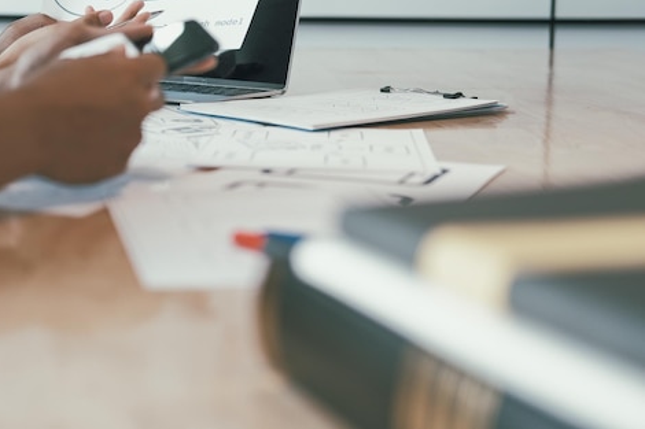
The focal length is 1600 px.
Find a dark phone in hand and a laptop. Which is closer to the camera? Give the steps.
Dark phone in hand: at (181, 44), depth ~ 152.4 cm
Laptop: at (257, 44), depth ~ 207.7 cm
Comparison: 152.4 < 207.7
Closer to the camera: dark phone in hand
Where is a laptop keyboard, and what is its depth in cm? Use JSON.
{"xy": [205, 88], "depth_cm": 209.0}
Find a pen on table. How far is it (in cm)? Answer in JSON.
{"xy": [266, 241], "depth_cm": 109.8}
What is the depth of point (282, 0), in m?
2.073
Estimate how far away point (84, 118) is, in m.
1.310
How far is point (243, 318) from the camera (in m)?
1.149
